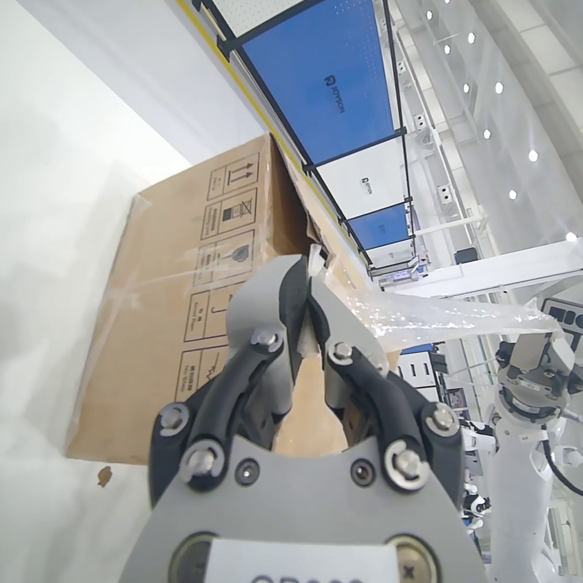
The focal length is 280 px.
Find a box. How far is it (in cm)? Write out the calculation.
Location: (200, 230)
Opposite edges: (68, 431), (277, 149)
Apparent size = sqrt((277 - 68)^2 + (431 - 149)^2) = 351 px
Physical size ≈ 25.0 cm
Depth = focal length * physical size / apparent size = 280 * 25.0 / 351 = 19.9 cm
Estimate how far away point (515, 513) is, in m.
0.357
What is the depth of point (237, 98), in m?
1.921
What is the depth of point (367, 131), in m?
2.751
